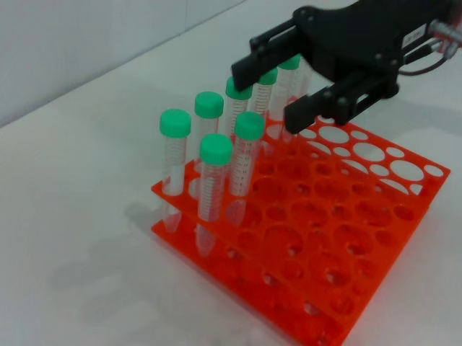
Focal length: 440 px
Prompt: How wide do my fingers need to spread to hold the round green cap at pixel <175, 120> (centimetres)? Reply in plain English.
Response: To fit around the round green cap at pixel <175, 120>, the fingers should spread 1.9 cm.

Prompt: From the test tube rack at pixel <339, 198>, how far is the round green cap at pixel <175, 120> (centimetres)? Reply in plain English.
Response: As the crow flies, the test tube rack at pixel <339, 198> to the round green cap at pixel <175, 120> is 16.2 cm.

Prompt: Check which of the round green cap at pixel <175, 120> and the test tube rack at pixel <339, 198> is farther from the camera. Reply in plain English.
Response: Looking at the round green cap at pixel <175, 120> and the test tube rack at pixel <339, 198>, the one further back is the test tube rack.

